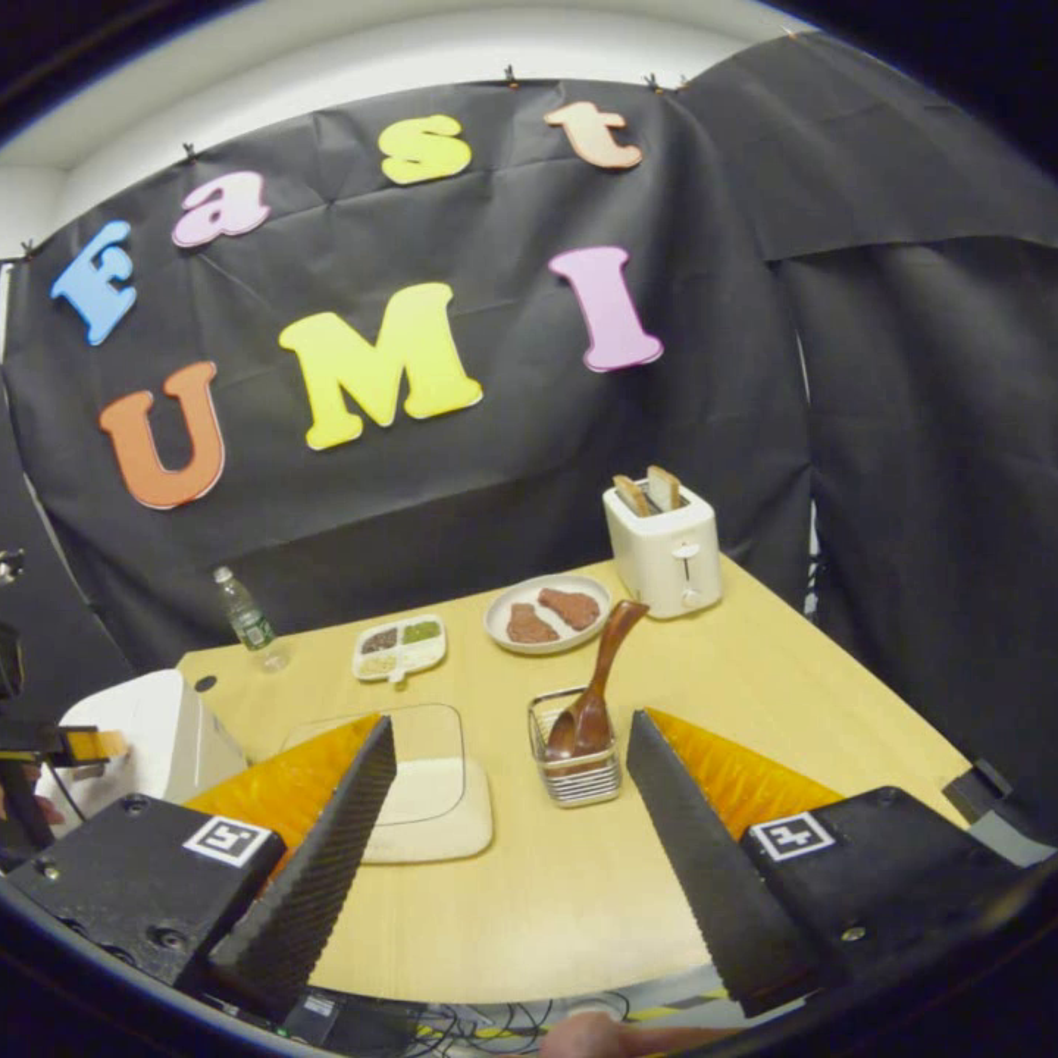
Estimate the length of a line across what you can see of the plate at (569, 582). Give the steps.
Actual span ≈ 20.5 cm
Edges: (489, 634), (609, 594)
Apparent span = sqrt((609 - 489)^2 + (634 - 594)^2) = 126 px
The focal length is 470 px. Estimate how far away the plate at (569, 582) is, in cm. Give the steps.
Depth = focal length * actual span / apparent span = 470 * 20.5 / 126 = 76.5 cm
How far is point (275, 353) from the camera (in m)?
0.81
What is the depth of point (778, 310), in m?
0.84
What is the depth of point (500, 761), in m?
0.48
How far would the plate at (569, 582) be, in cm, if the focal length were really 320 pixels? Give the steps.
Depth = focal length * actual span / apparent span = 320 * 20.5 / 126 = 52.1 cm
